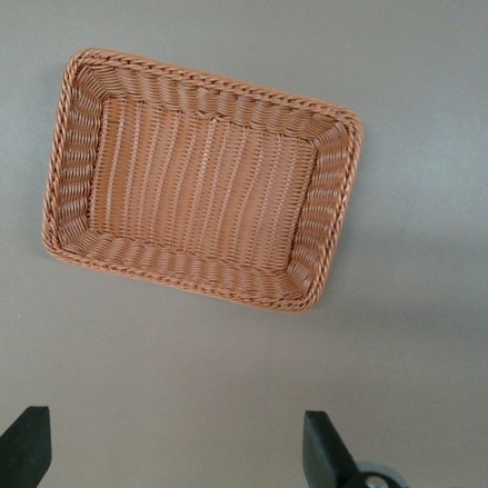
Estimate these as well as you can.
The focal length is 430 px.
<question>The brown basket at (199, 182) — how wide is it in reality?</question>
<answer>24.4 cm</answer>
<question>How long is the brown basket at (199, 182) in reality?</question>
<answer>34.1 cm</answer>
<question>How far off is the brown basket at (199, 182) from whoever took this picture?</question>
<answer>55.5 cm</answer>
